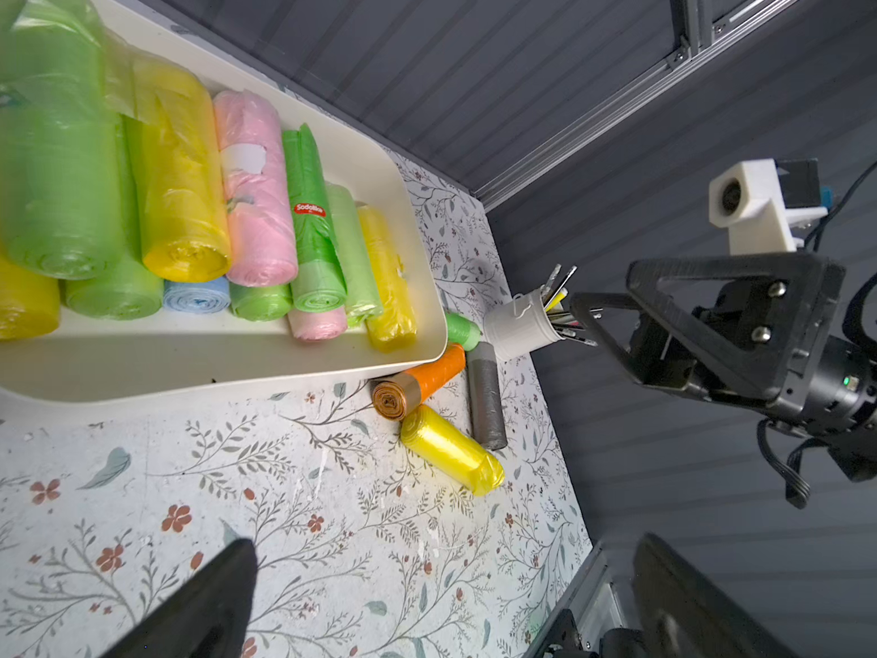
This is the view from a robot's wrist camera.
hand lateral shift for the orange roll at [423, 383]: Left by 0.8 in
the box at [181, 359] horizontal offset from tool tip: Left by 7.6 in
